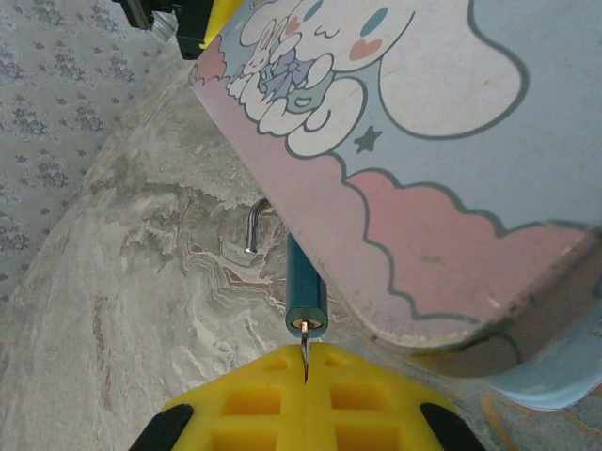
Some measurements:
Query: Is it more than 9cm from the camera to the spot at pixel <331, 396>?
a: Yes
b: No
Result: b
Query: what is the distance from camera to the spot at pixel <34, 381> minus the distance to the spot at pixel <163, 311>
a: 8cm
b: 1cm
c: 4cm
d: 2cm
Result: a
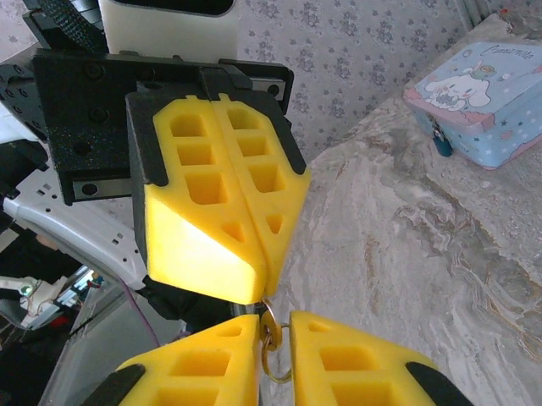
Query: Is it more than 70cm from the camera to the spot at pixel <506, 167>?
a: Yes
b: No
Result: b
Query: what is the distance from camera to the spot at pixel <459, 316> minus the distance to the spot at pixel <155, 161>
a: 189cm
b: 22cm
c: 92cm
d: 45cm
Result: b
